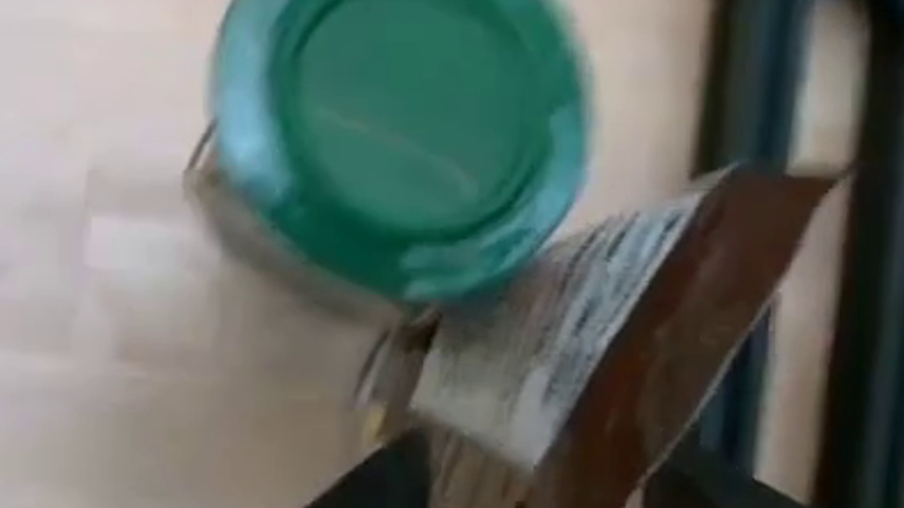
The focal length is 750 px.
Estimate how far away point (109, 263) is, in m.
0.17
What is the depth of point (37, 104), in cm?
16.9
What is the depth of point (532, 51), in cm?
8.9
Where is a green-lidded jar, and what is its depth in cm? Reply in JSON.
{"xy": [385, 166], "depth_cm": 8.6}
